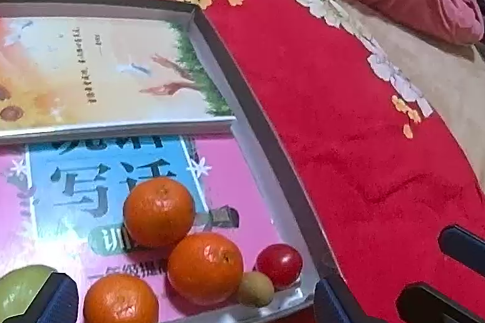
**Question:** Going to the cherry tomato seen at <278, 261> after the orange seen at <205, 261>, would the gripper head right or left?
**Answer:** right

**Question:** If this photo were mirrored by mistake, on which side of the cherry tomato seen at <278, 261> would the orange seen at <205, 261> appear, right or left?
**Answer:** right

